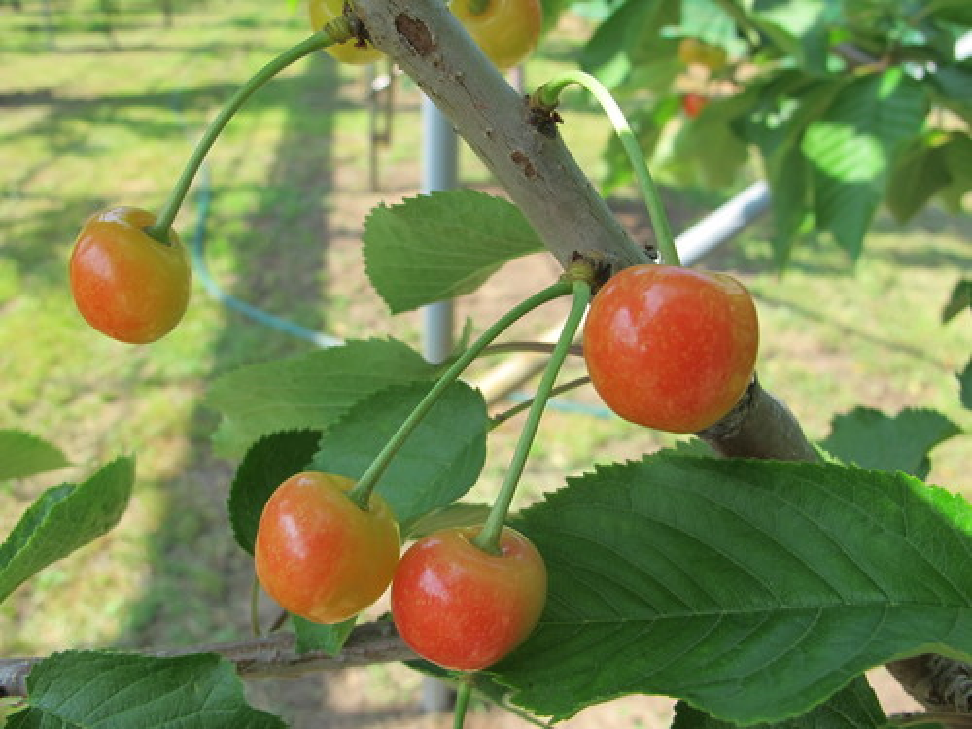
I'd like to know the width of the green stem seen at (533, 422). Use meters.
The real-world width of the green stem seen at (533, 422) is close to 0.002 meters.
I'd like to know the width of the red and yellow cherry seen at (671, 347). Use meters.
The real-world width of the red and yellow cherry seen at (671, 347) is close to 0.024 meters.
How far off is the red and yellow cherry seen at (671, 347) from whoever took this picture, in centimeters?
From the viewpoint of this photo, the red and yellow cherry seen at (671, 347) is 20.8 centimeters away.
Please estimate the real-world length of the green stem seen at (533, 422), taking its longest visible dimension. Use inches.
Measured end to end, the green stem seen at (533, 422) is approximately 1.6 inches.
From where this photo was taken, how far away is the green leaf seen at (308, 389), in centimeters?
From where the picture was taken, the green leaf seen at (308, 389) is about 30.5 centimeters away.
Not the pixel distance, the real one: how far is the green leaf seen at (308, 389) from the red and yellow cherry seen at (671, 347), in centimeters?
The 3D distance between the green leaf seen at (308, 389) and the red and yellow cherry seen at (671, 347) comes to 11.5 centimeters.
